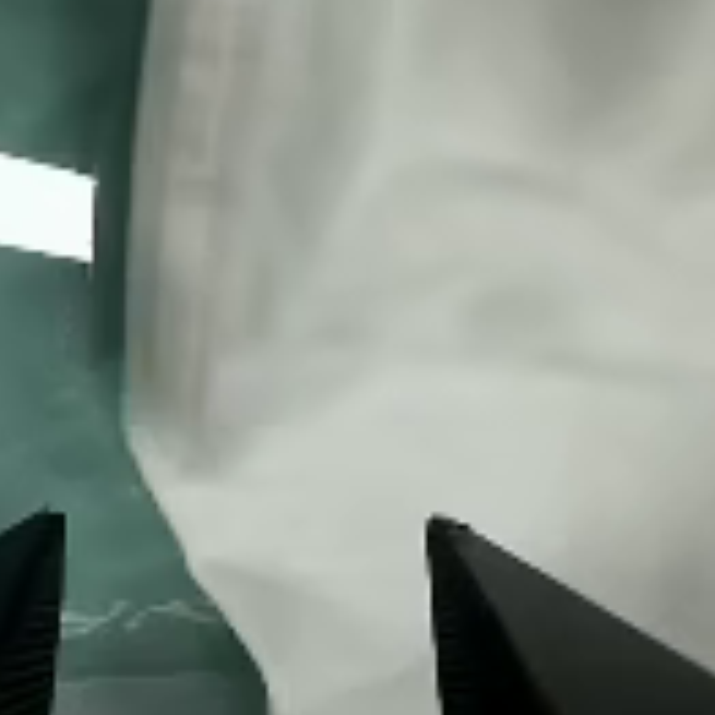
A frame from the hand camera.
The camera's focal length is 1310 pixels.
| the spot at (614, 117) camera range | 21.4 centimeters |
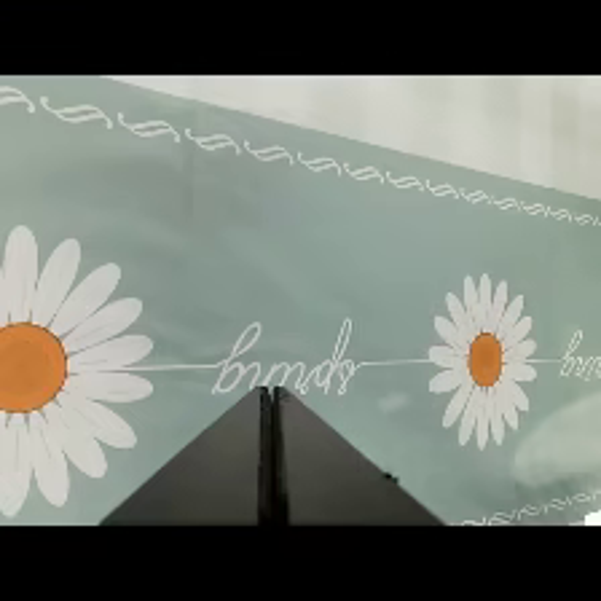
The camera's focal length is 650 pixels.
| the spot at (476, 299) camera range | 44.8 centimeters |
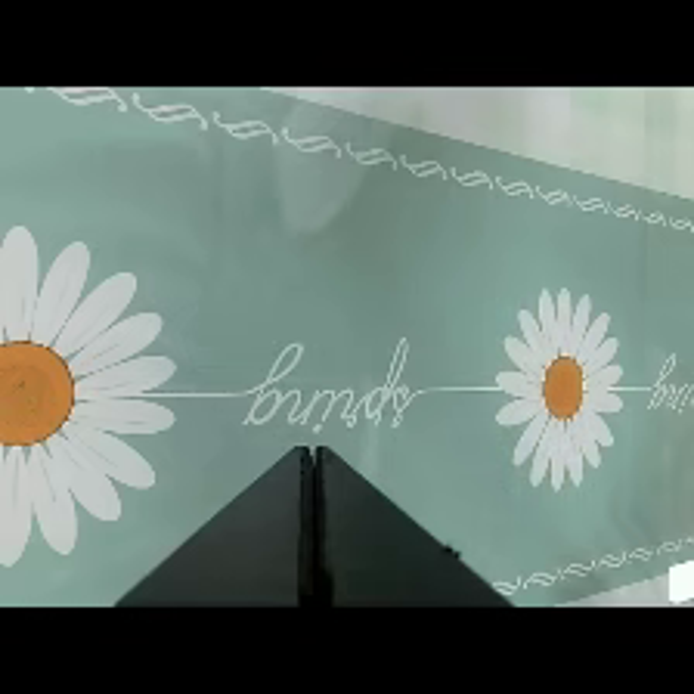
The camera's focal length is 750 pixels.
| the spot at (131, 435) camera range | 29.7 centimeters |
